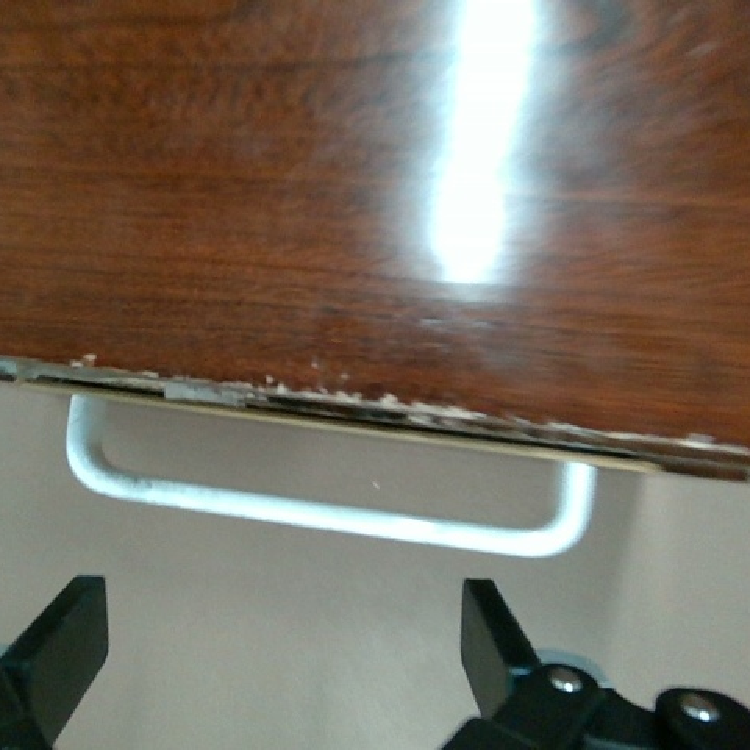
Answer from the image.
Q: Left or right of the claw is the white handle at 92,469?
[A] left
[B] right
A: [A] left
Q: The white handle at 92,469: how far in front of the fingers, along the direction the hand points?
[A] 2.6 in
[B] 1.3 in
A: [B] 1.3 in
